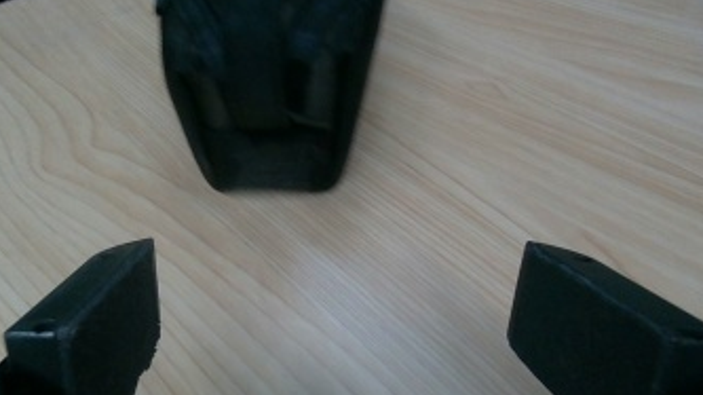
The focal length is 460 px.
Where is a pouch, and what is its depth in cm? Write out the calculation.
Pixel: (269, 79)
Endpoints: (169, 92), (364, 92)
Size in pixels = 364 - 169 = 195 px
True size: about 6.9 cm
Depth = focal length * true size / size in pixels = 460 * 6.9 / 195 = 16.3 cm
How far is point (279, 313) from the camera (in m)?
0.159
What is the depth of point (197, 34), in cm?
15.0
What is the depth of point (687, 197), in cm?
17.9
